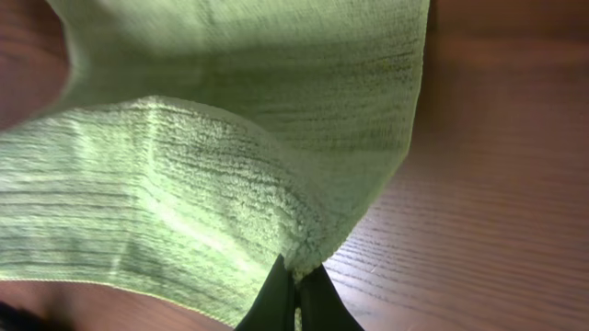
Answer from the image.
[INFO] pixel (367, 37) depth (from camera): 17.5 centimeters.
[INFO] pixel (409, 113) depth (from camera): 17.6 centimeters.
[INFO] pixel (301, 85) depth (from camera): 19.6 centimeters.
[INFO] pixel (412, 124) depth (from camera): 17.9 centimeters.
[INFO] pixel (361, 143) depth (from camera): 18.1 centimeters.
[INFO] pixel (110, 255) depth (from camera): 20.0 centimeters.
